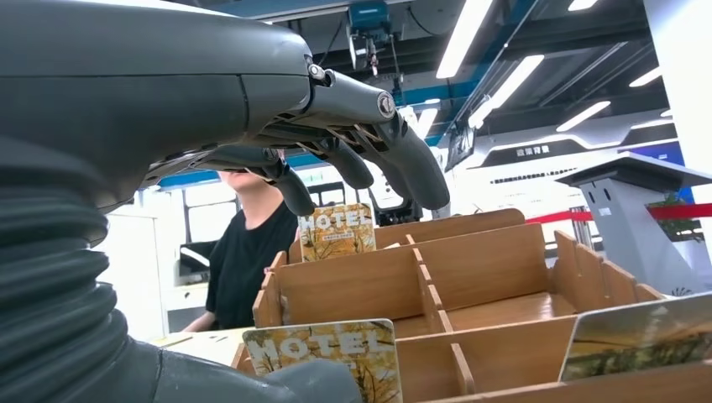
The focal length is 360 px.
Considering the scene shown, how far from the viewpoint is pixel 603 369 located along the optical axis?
0.440ft

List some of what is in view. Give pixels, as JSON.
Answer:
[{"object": "room key", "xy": [336, 232]}]

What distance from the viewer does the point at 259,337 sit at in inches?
5.29

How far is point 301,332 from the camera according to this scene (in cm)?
13.3

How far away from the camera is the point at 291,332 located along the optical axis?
13.3 centimetres

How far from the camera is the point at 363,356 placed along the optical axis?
137mm

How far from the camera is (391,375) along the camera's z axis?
0.463ft
